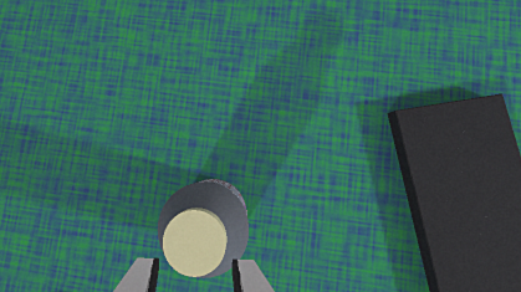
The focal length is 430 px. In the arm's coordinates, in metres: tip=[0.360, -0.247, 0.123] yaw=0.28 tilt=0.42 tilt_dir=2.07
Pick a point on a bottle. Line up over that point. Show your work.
Bottle: pixel (203, 230)
Spot straight below the gripper: (207, 238)
Gap right in the image ≈ -0.002 m
Gap up in the image ≈ 0.004 m
Image right, in the arm's axes = (cos(yaw), sin(yaw)) = (cos(0.28), sin(0.28)) = (0.961, 0.276)
Image up, in the arm's axes = (-sin(yaw), cos(yaw)) = (-0.276, 0.961)
Move = gap right × image right + gap up × image up = -0.002 × (0.961, 0.276) + 0.004 × (-0.276, 0.961) = (-0.003, 0.003) m
Goal = tip + move = (0.360, -0.247) + (-0.003, 0.003) = (0.357, -0.244) m
Distance to move = √((-0.003)² + 0.003²) = 0.004 m
Lined up before moving (within 0.02 m)? 0.004 < 0.02, so yes
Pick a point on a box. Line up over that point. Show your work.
Box: pixel (473, 206)
Spot straight below the gripper: (207, 238)
Gap right in the image ≈ 0.191 m
Gap up in the image ≈ 0.008 m
Image right, in the arm's axes = (cos(yaw), sin(yaw)) = (cos(0.28), sin(0.28)) = (0.961, 0.276)
Image up, in the arm's axes = (-sin(yaw), cos(yaw)) = (-0.276, 0.961)
Move = gap right × image right + gap up × image up = 0.191 × (0.961, 0.276) + 0.008 × (-0.276, 0.961) = (0.181, 0.060) m
Goal = tip + move = (0.360, -0.247) + (0.181, 0.060) = (0.541, -0.187) m
Distance to move = √(0.181² + 0.060²) = 0.191 m
Lined up before moving (within 0.02 m)? 0.191 ≥ 0.02, so no
